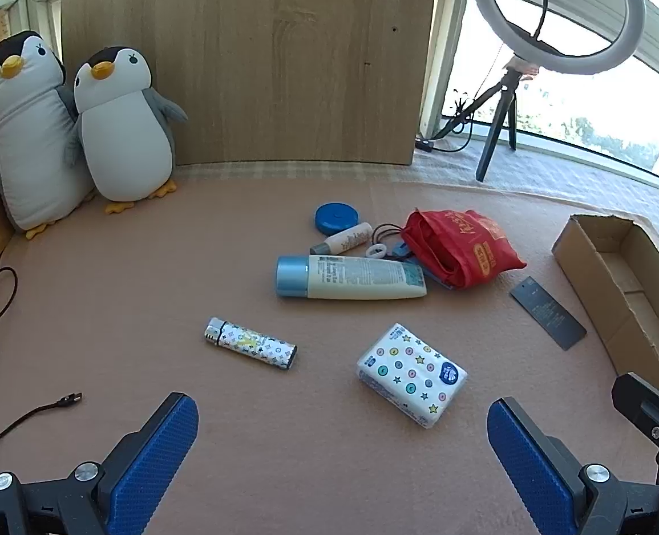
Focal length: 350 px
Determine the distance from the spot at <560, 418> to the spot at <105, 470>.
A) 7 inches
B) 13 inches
B) 13 inches
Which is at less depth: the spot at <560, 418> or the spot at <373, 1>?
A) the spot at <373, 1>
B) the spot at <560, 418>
B) the spot at <560, 418>
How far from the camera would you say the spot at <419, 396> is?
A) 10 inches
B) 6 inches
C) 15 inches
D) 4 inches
A) 10 inches
